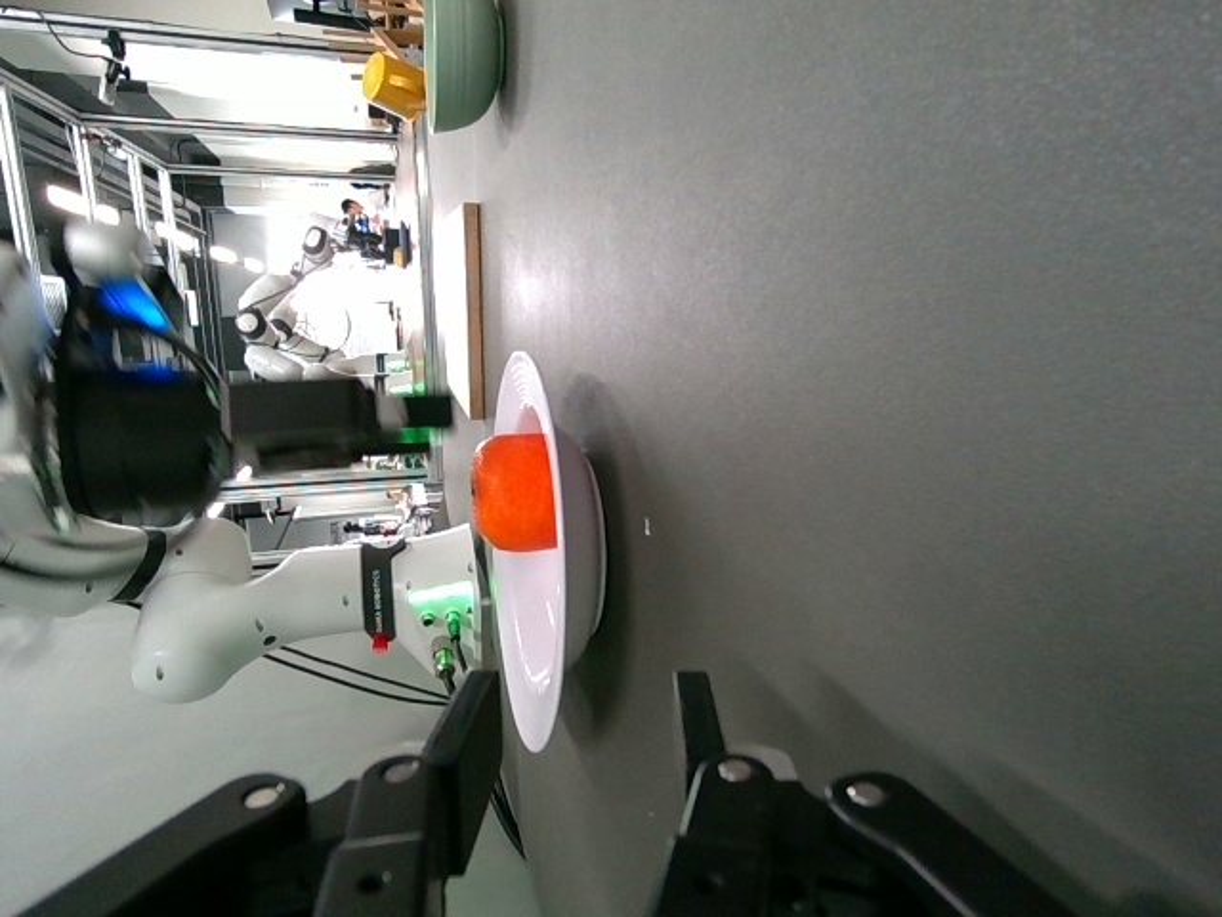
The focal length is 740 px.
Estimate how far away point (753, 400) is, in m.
0.222
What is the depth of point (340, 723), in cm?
99.7
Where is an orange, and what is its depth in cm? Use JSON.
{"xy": [516, 491], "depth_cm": 37.3}
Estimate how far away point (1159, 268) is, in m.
0.103
